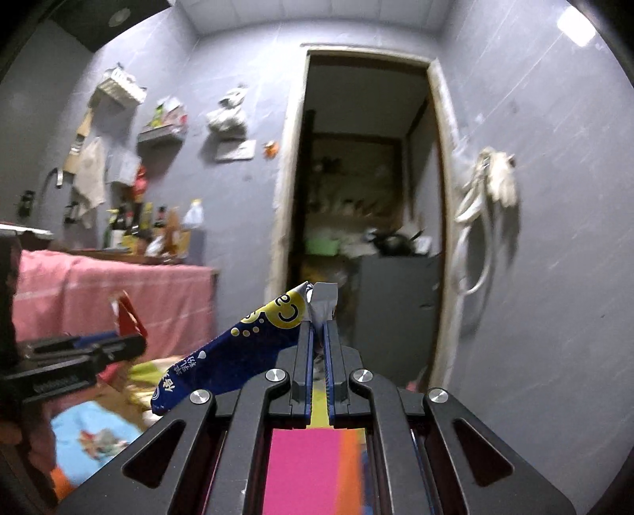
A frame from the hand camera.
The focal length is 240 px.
Estimate the distance from the camera to point (x=386, y=145). Give it in cm.
=> About 213.8cm
Estimate the distance from the camera to the red bag @ (x=129, y=317). Give it in cm.
=> About 15.6cm
Estimate the distance from the camera to the hose @ (x=489, y=245). Give it in cm.
=> About 71.4cm
Estimate the distance from the camera to the blue wrapper @ (x=234, y=357). Give it in cm.
=> About 12.7cm
Estimate the distance from the camera to point (x=412, y=309). Give it in cm.
=> About 122.0cm
Estimate the distance from the camera to the open doorway @ (x=364, y=218). Give it in cm.
=> About 215.5cm
Now find how far the blue wrapper @ (x=234, y=357) is from the open doorway @ (x=364, y=218). Give it in cm.
=> About 214.1cm
